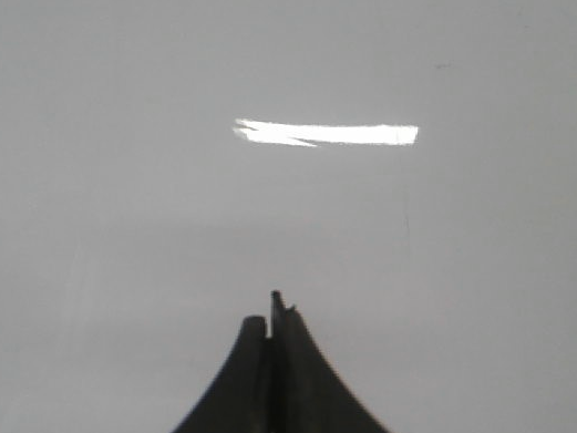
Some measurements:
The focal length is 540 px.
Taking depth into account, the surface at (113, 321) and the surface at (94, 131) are 122 mm apart.
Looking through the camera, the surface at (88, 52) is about 333 mm away.
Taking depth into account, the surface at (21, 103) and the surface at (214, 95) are 121 mm apart.
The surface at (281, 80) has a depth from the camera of 335 mm.
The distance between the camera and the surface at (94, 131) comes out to 336 mm.
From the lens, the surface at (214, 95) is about 335 mm away.
